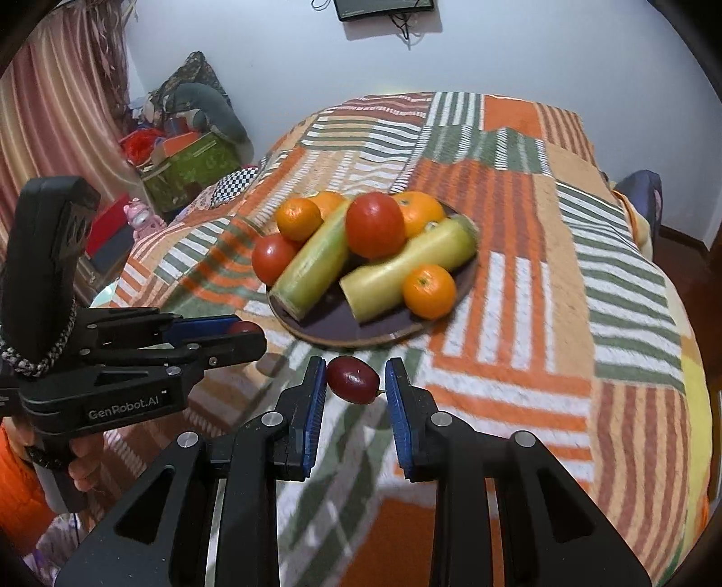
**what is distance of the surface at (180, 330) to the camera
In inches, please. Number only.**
6.0

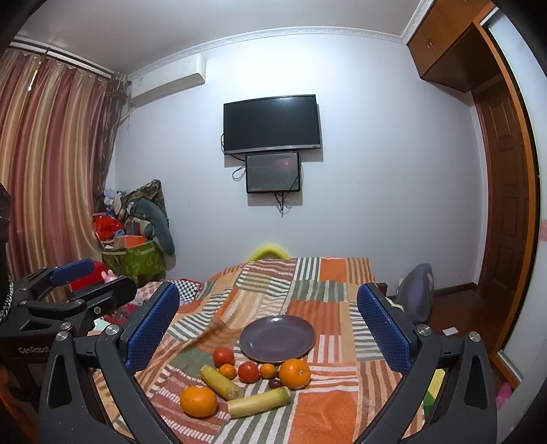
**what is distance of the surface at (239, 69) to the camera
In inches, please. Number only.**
57.6

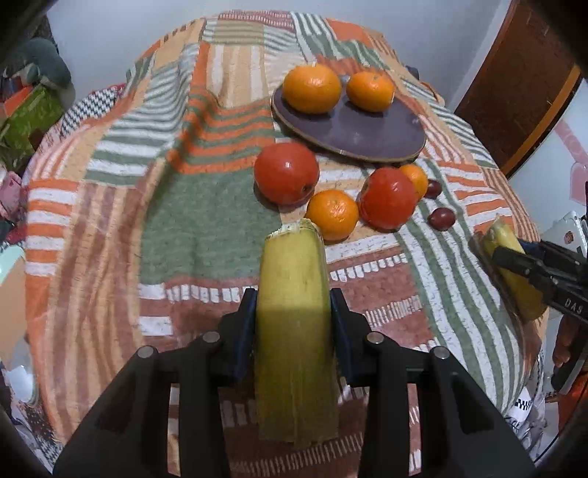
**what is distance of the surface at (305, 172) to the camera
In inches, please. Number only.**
6.1

